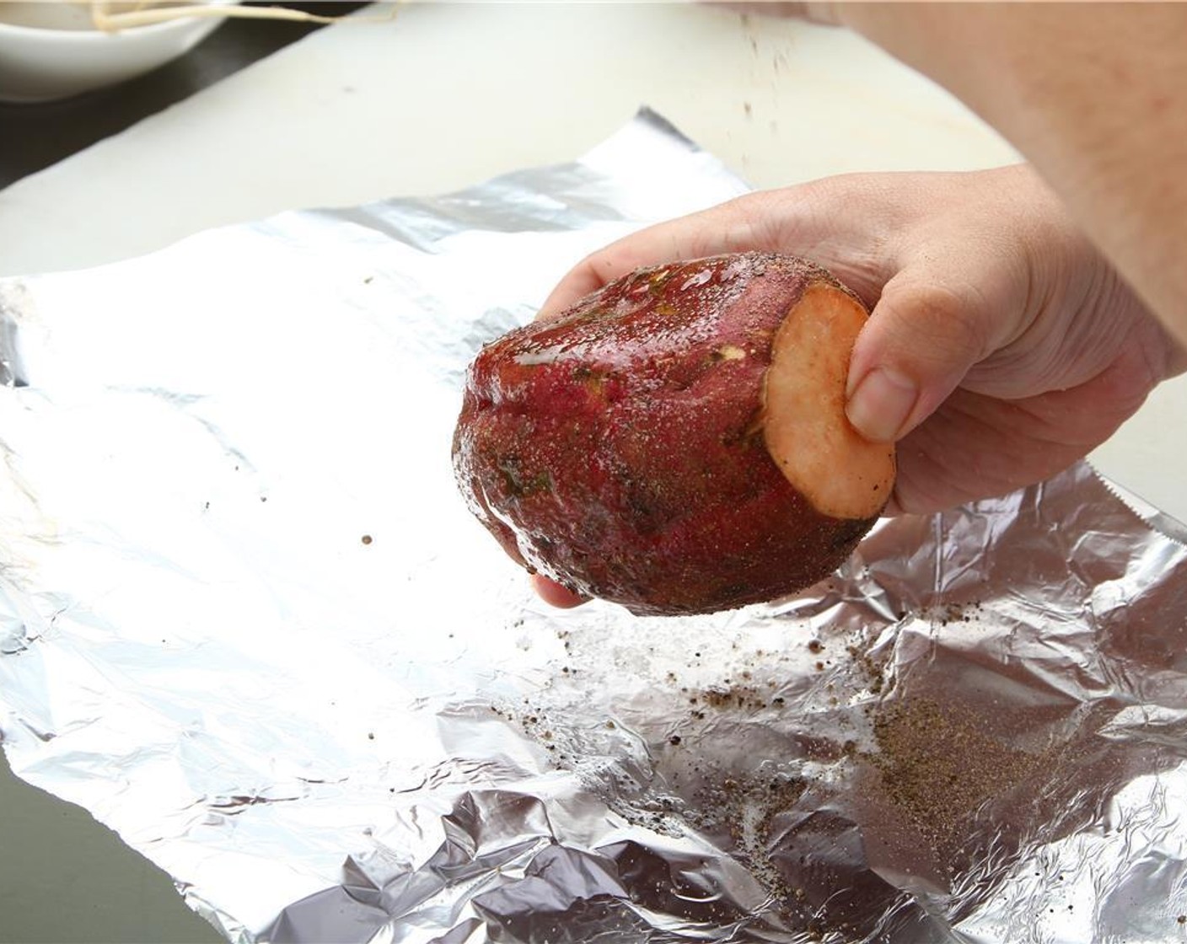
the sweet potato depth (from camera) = 16.8 in
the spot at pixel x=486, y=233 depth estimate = 24.9 in
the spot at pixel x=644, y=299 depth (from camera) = 17.8 in
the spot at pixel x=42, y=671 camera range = 19.2 in
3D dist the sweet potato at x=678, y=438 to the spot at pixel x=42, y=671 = 6.7 in
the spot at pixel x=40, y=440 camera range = 21.7 in
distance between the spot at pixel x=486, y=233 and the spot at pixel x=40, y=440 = 6.1 in
